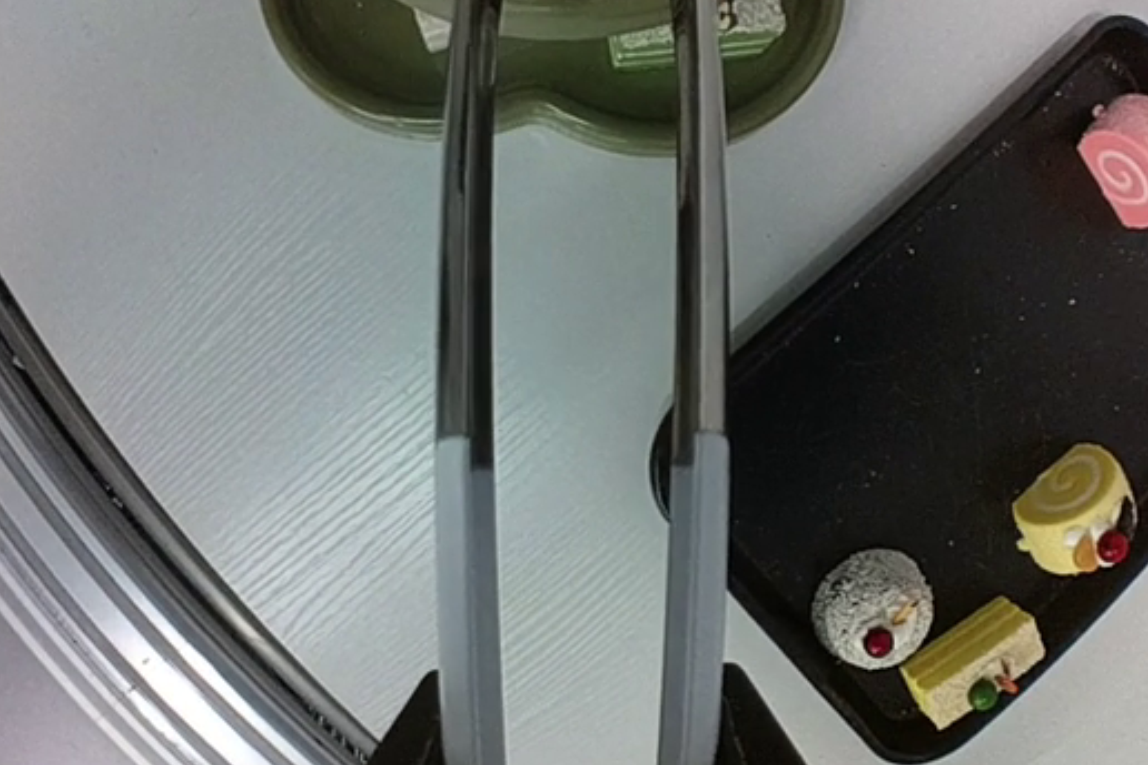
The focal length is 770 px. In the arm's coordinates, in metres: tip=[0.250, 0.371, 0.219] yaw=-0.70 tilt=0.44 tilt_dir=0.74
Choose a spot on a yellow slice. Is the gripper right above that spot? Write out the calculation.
Yellow slice: at (973, 661)
Spot straight below the gripper: (552, 426)
Gap right in the picture ≈ 0.190 m
Gap up in the picture ≈ -0.117 m
Picture right, in the arm's axes = (cos(yaw), sin(yaw)) = (cos(-0.70), sin(-0.70)) = (0.765, -0.644)
Picture up, in the arm's axes = (-sin(yaw), cos(yaw)) = (0.644, 0.765)
Move = gap right × picture right + gap up × picture up = 0.190 × (0.765, -0.644) + (-0.117) × (0.644, 0.765) = (0.070, -0.212) m
Target = tip + move = (0.250, 0.371) + (0.070, -0.212) = (0.320, 0.159) m
Length of the move = √(0.070² + (-0.212)²) = 0.223 m
Lined up (within 0.02 m)? 0.223 ≥ 0.02, so no
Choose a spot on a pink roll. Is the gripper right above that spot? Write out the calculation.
Pink roll: at (1140, 163)
Spot straight below the gripper: (552, 426)
Gap right in the picture ≈ 0.269 m
Gap up in the picture ≈ 0.114 m
Picture right, in the arm's axes = (cos(yaw), sin(yaw)) = (cos(-0.70), sin(-0.70)) = (0.765, -0.644)
Picture up, in the arm's axes = (-sin(yaw), cos(yaw)) = (0.644, 0.765)
Move = gap right × picture right + gap up × picture up = 0.269 × (0.765, -0.644) + 0.114 × (0.644, 0.765) = (0.279, -0.086) m
Target = tip + move = (0.250, 0.371) + (0.279, -0.086) = (0.529, 0.285) m
Length of the move = √(0.279² + (-0.086)²) = 0.292 m
Lined up (within 0.02 m)? 0.292 ≥ 0.02, so no
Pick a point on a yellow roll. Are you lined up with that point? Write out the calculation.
Yellow roll: at (1073, 510)
Spot straight below the gripper: (552, 426)
Gap right in the picture ≈ 0.232 m
Gap up in the picture ≈ -0.044 m
Picture right, in the arm's axes = (cos(yaw), sin(yaw)) = (cos(-0.70), sin(-0.70)) = (0.765, -0.644)
Picture up, in the arm's axes = (-sin(yaw), cos(yaw)) = (0.644, 0.765)
Move = gap right × picture right + gap up × picture up = 0.232 × (0.765, -0.644) + (-0.044) × (0.644, 0.765) = (0.149, -0.183) m
Target = tip + move = (0.250, 0.371) + (0.149, -0.183) = (0.399, 0.188) m
Length of the move = √(0.149² + (-0.183)²) = 0.236 m
Lined up (within 0.02 m)? 0.236 ≥ 0.02, so no
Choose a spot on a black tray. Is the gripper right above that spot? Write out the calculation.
Black tray: at (1006, 359)
Spot straight below the gripper: (552, 426)
Gap right in the picture ≈ 0.213 m
Gap up in the picture ≈ 0.022 m
Picture right, in the arm's axes = (cos(yaw), sin(yaw)) = (cos(-0.70), sin(-0.70)) = (0.765, -0.644)
Picture up, in the arm's axes = (-sin(yaw), cos(yaw)) = (0.644, 0.765)
Move = gap right × picture right + gap up × picture up = 0.213 × (0.765, -0.644) + 0.022 × (0.644, 0.765) = (0.177, -0.120) m
Target = tip + move = (0.250, 0.371) + (0.177, -0.120) = (0.427, 0.251) m
Length of the move = √(0.177² + (-0.120)²) = 0.214 m
Lined up (within 0.02 m)? 0.214 ≥ 0.02, so no
